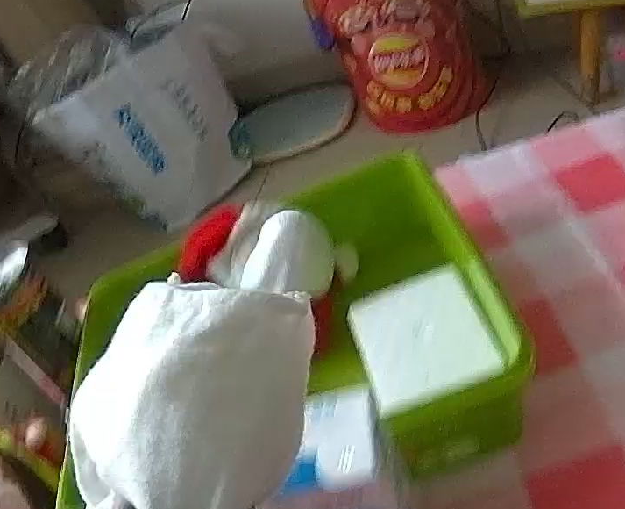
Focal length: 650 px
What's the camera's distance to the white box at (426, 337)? Roughly 0.346 meters.
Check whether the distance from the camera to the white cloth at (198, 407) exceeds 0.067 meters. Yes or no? Yes.
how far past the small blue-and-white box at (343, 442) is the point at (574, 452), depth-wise I'd say 0.070 meters.
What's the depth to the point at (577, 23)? 1.012 meters or so.
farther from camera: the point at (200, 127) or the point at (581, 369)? The point at (200, 127).
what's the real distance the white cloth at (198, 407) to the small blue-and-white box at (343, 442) About 0.124 meters.
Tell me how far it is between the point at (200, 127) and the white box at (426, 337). Straight line: 0.933 meters.
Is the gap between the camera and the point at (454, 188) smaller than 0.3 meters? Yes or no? No.
